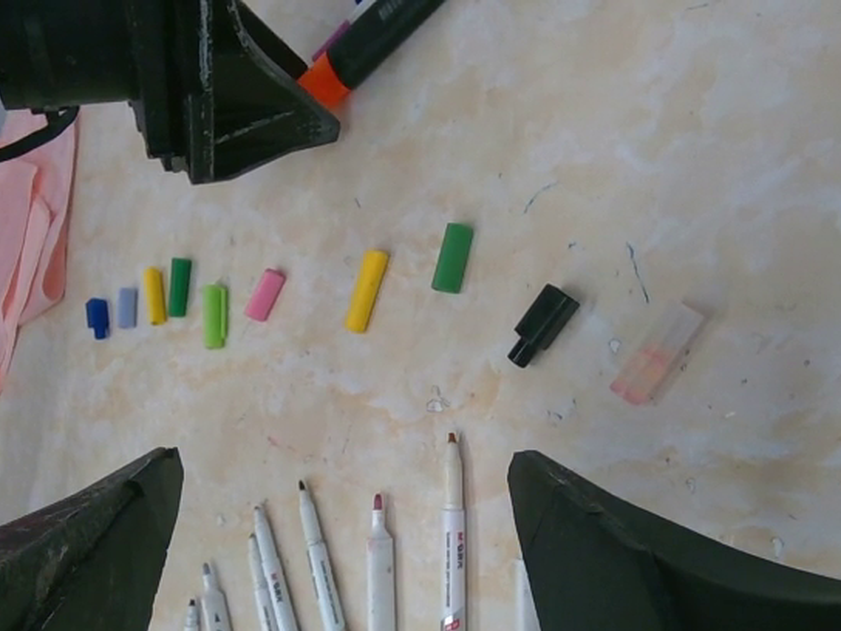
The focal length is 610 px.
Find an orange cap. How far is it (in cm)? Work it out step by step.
Pixel: (320, 81)
Edge pixels: (312, 67), (343, 98)
Apparent span = sqrt((343 - 312)**2 + (98 - 67)**2) = 44 px
Physical span ~ 2.4 cm
Distance from the camera = focal length * physical span / apparent span = 610 * 2.4 / 44 = 33.3 cm
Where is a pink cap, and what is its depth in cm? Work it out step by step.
Pixel: (265, 294)
Edge pixels: (253, 319), (277, 271)
Apparent span = sqrt((277 - 253)**2 + (319 - 271)**2) = 54 px
Physical span ~ 3.2 cm
Distance from the camera = focal length * physical span / apparent span = 610 * 3.2 / 54 = 36.1 cm
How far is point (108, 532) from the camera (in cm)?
10.4
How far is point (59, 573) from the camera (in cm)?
8.6
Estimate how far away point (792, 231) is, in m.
0.196
